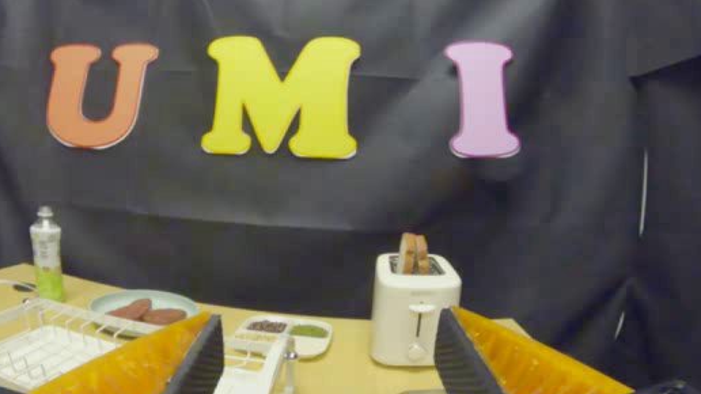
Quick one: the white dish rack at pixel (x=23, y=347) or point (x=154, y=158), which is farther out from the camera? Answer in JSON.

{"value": "point (x=154, y=158)"}

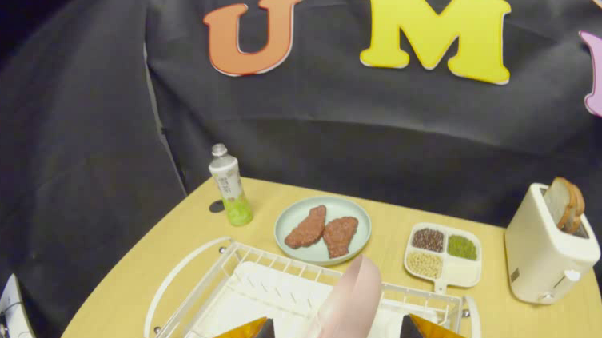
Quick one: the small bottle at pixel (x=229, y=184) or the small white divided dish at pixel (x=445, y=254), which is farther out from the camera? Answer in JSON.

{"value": "small bottle"}

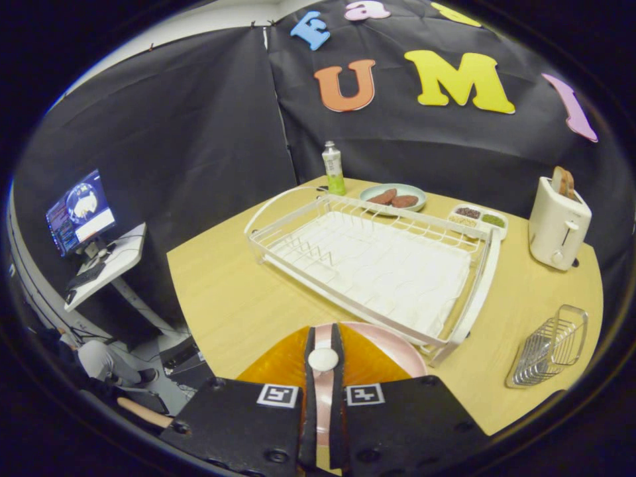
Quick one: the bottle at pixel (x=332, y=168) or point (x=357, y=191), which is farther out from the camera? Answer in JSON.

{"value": "point (x=357, y=191)"}

